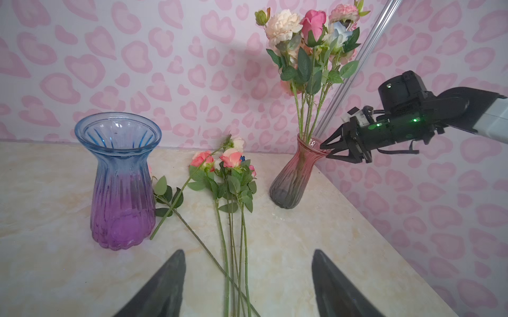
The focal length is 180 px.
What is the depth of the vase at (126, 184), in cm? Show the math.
Physical size: about 22.7 cm
Opposite edges: (114, 112), (136, 244)
Apparent size = sqrt((136 - 114)^2 + (244 - 112)^2) = 134 px
Distance from the camera = focal length * physical size / apparent size = 180 * 22.7 / 134 = 30.5 cm
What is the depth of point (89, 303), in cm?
26.7
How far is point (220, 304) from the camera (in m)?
0.320
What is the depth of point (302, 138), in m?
0.487
